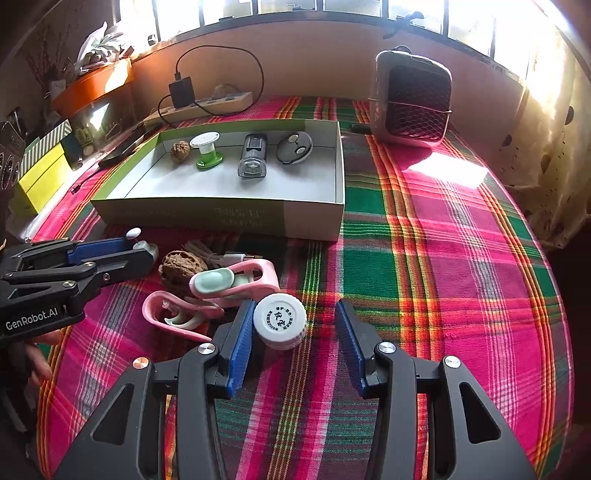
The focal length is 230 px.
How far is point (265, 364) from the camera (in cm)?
10.9
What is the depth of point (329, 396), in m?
0.10
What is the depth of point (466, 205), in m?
0.19
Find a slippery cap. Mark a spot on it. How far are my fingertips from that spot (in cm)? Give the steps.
Where the fingertips would meet: pixel (295, 310), depth ~ 12.9 cm
Slippery cap: pixel (280, 320), depth ~ 10.6 cm
Ahead = object depth - fingertip depth = 10.6 - 12.9 = -2.3 cm
Right of the fingertips ~ -0.8 cm
Down from the fingertips ~ -0.1 cm
Total distance = sqrt(ahead**2 + right**2 + down**2) = sqrt((-2.3)**2 + (-0.8)**2 + (-0.1)**2) = 2.4 cm
